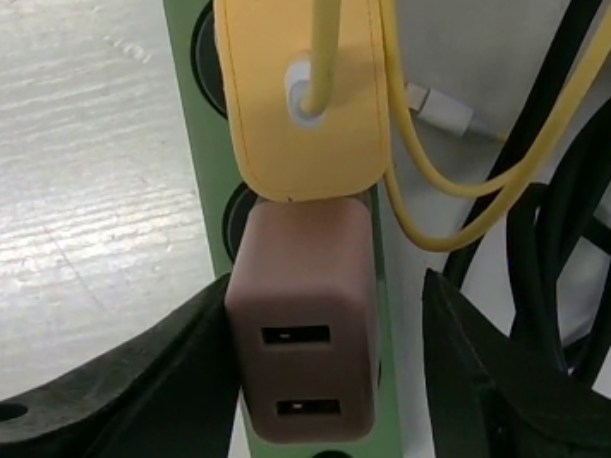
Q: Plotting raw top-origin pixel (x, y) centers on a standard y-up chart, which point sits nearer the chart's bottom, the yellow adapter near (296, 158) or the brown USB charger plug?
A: The yellow adapter.
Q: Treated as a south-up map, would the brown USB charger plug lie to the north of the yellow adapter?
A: Yes.
